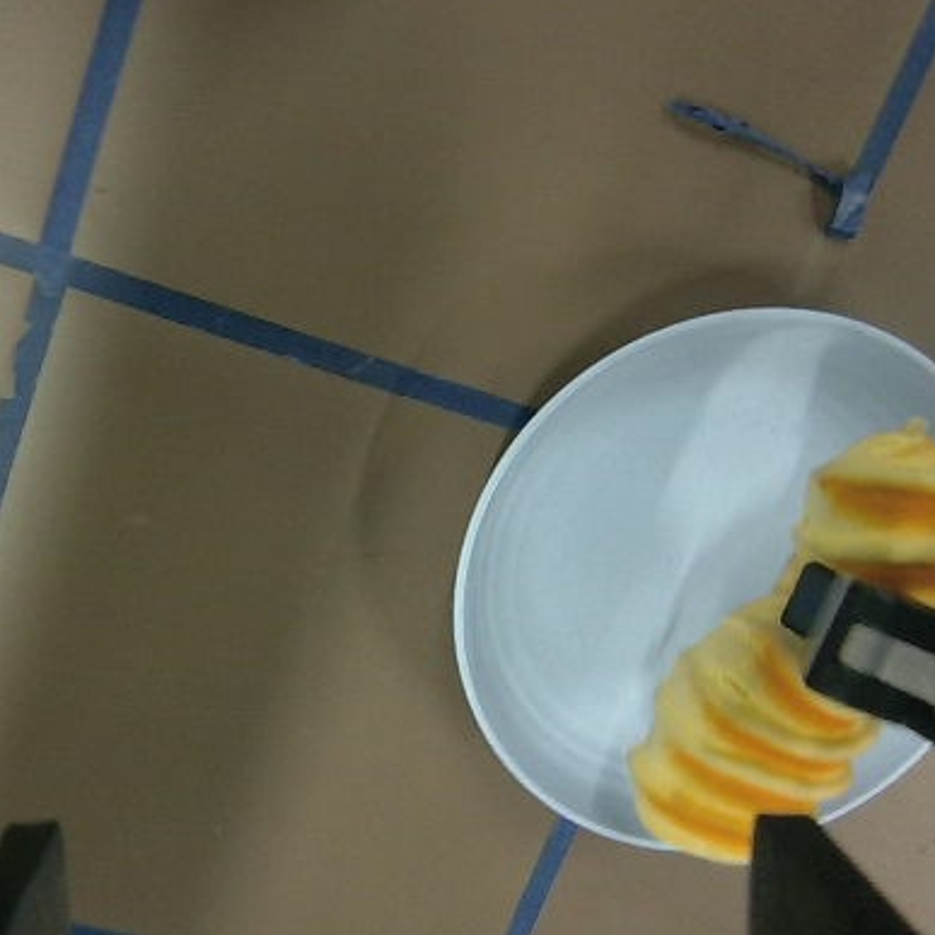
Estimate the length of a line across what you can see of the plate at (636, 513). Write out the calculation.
Actual span ≈ 20.4 cm
Edge pixels: (489, 739), (895, 339)
Span in pixels = sqrt((895 - 489)^2 + (739 - 339)^2) = 570 px
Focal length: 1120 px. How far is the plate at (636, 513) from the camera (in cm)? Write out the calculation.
Depth = focal length * actual span / span in pixels = 1120 * 20.4 / 570 = 40.1 cm
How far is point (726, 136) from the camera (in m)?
0.390
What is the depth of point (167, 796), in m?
0.442
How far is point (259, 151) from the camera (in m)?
0.380
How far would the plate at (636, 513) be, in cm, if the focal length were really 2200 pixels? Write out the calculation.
Depth = focal length * actual span / span in pixels = 2200 * 20.4 / 570 = 78.7 cm
